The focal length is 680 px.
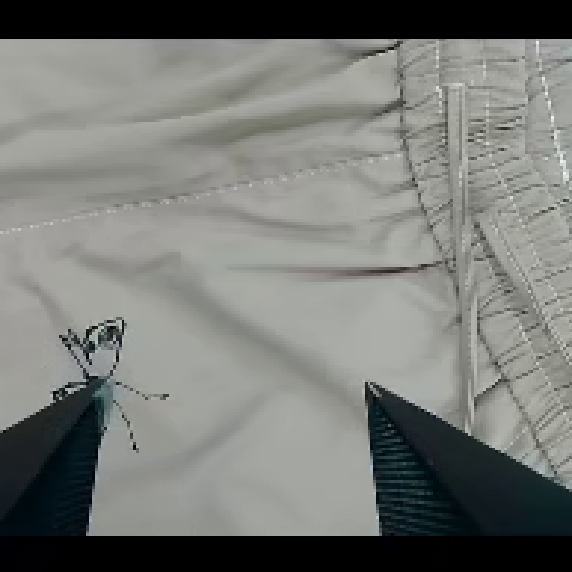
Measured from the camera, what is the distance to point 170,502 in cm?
36.2

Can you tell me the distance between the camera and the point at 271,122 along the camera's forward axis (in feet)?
1.164

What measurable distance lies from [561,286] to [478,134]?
82 mm

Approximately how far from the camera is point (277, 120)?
1.163ft

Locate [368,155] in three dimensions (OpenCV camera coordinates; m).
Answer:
(0.041, -0.065, 0.347)

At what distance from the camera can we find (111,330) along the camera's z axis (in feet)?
1.211

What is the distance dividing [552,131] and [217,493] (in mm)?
245

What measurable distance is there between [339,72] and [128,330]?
173mm

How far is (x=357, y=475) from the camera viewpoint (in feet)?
1.137

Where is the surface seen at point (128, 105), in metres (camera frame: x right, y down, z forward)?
(-0.084, -0.097, 0.363)

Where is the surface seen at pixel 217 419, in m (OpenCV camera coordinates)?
(-0.036, 0.071, 0.359)

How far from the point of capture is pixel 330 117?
1.150ft

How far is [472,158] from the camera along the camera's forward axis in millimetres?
340

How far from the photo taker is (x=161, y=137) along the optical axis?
0.362m

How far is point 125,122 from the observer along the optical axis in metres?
0.363

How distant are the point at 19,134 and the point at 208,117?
0.353ft

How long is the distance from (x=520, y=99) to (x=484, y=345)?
11.8cm

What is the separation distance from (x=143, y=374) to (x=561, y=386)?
0.211m
